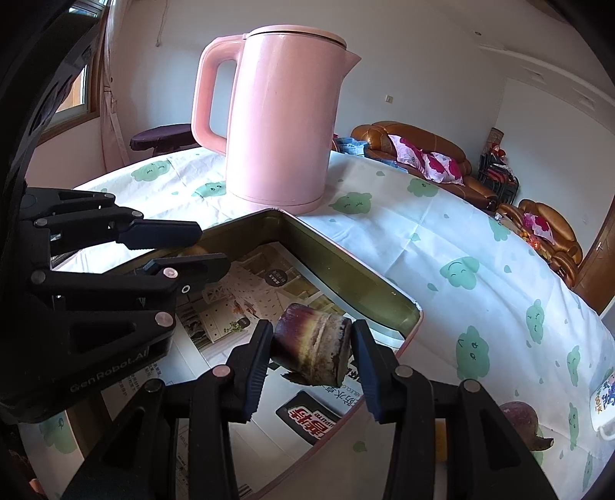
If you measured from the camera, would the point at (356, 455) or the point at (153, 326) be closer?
point at (153, 326)
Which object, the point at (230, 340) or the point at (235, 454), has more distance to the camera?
point at (230, 340)
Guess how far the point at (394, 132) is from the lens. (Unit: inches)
86.1
